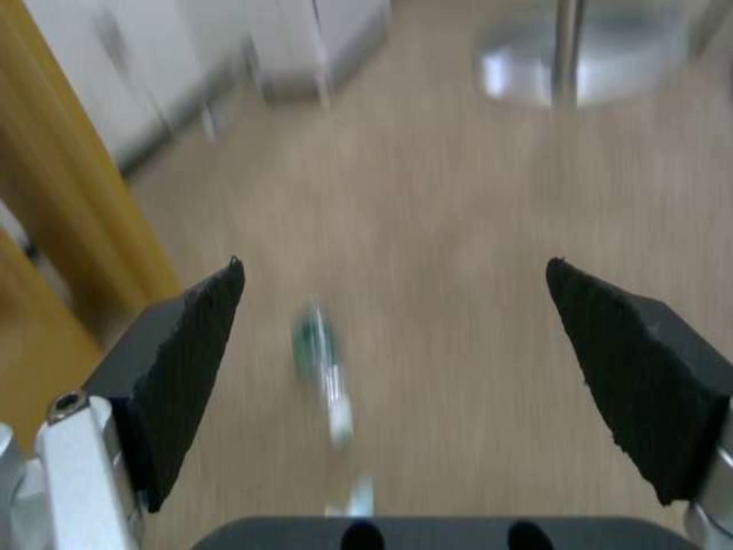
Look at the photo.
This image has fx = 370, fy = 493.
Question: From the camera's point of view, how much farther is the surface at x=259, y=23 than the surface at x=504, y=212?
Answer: 49.8 centimeters

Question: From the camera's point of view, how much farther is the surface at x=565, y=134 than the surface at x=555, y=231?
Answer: 17.7 centimeters

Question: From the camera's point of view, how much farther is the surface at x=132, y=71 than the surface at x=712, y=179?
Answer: 58.9 centimeters

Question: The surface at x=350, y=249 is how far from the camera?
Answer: 78.4 centimeters

